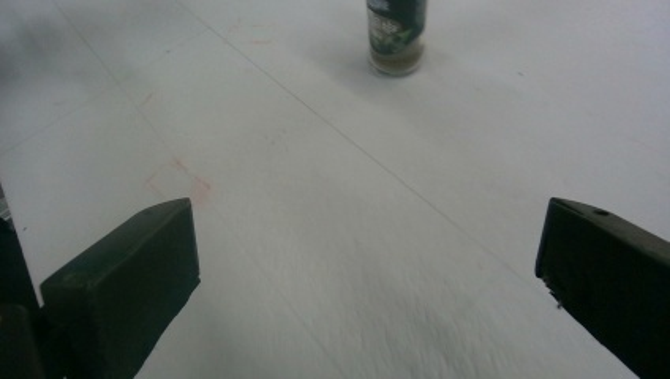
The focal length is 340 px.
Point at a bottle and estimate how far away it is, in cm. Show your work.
Position in the image: (397, 37)
Edges: (368, 37), (421, 37)
Apparent size = 421 - 368 = 53 px
Real size: about 3.3 cm
Depth = focal length * real size / apparent size = 340 * 3.3 / 53 = 21.2 cm
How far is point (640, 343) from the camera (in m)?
0.065
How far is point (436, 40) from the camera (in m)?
0.256
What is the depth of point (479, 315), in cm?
16.0
